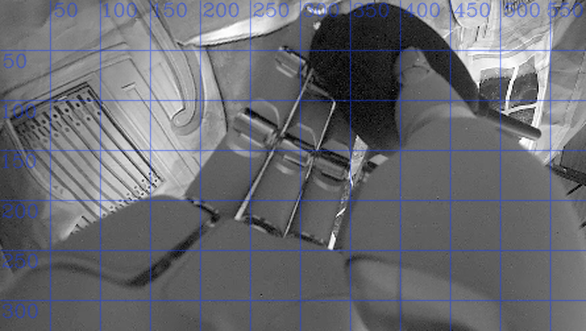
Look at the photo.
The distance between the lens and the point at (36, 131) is forty-one centimetres.
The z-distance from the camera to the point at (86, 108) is forty-two centimetres.
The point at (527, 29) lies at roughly sixty-four centimetres from the camera.
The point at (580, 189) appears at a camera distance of one hundred fifty centimetres.
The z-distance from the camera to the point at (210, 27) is forty-five centimetres.
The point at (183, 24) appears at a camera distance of forty-three centimetres.
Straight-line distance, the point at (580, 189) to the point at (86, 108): two hundred twenty-two centimetres.
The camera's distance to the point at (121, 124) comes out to forty-four centimetres.
